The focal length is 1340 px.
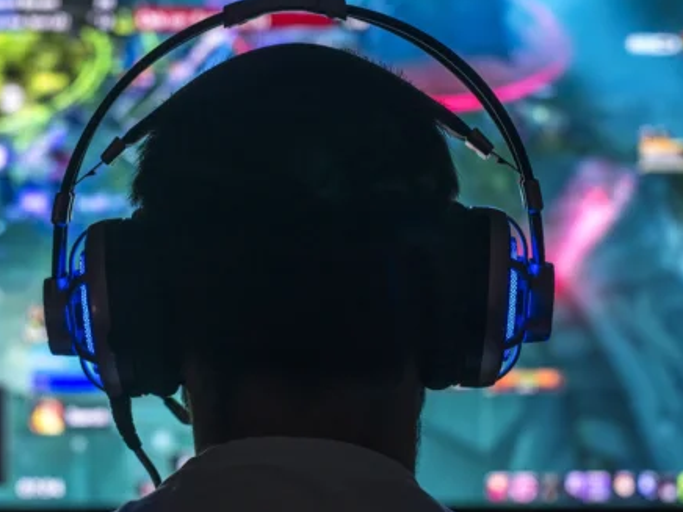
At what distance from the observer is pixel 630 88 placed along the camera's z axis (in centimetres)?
242

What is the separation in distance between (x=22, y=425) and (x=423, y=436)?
72 cm

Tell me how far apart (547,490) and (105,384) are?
4.63ft

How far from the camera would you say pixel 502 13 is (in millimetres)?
2398

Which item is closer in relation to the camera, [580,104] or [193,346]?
[193,346]

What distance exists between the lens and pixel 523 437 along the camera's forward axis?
94.8 inches

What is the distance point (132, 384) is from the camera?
1.11m

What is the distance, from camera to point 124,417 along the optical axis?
1.17 metres

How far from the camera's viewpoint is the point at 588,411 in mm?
2420

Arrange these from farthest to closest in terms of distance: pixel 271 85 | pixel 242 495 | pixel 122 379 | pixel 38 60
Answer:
pixel 38 60 → pixel 122 379 → pixel 271 85 → pixel 242 495

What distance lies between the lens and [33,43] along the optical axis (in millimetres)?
2329

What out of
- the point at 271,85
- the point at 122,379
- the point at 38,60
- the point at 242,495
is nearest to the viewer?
the point at 242,495

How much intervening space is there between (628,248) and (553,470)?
42 centimetres

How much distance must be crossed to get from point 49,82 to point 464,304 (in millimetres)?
1398

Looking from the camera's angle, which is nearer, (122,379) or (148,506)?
(148,506)

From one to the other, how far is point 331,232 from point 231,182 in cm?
8

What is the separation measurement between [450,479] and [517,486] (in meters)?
0.12

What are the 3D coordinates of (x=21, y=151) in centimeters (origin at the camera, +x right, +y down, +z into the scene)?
(-56, -18, 232)

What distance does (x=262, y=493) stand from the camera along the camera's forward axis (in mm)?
803

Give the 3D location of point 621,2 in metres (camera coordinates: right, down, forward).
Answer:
(0.49, -0.45, 2.43)

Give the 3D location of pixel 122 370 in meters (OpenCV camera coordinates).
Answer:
(-0.18, 0.10, 1.11)

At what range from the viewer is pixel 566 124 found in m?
2.40
